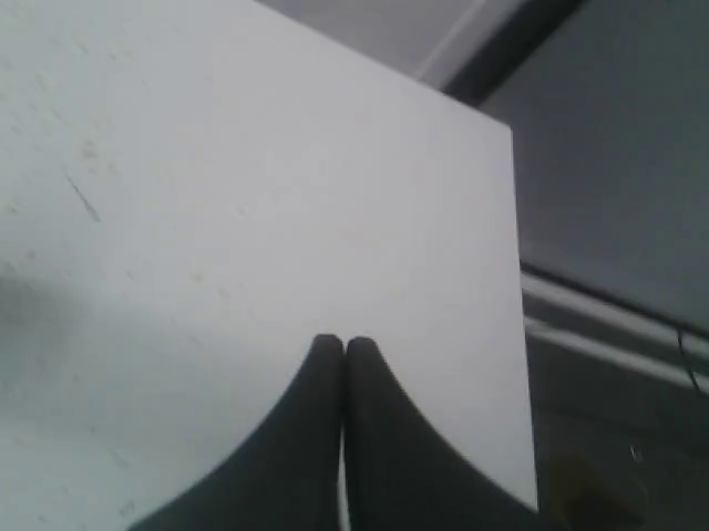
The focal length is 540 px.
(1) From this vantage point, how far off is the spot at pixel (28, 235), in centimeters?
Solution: Looks like 33.2 centimeters.
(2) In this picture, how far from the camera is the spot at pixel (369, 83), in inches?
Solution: It's roughly 22.2 inches from the lens.
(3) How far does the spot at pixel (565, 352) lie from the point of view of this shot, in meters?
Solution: Roughly 1.705 meters.
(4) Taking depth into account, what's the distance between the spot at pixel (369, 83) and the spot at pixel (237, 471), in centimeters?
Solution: I'd say 53.2 centimeters.
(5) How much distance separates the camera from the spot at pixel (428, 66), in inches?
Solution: Approximately 33.7 inches.
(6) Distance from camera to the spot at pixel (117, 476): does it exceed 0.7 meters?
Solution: Nope.
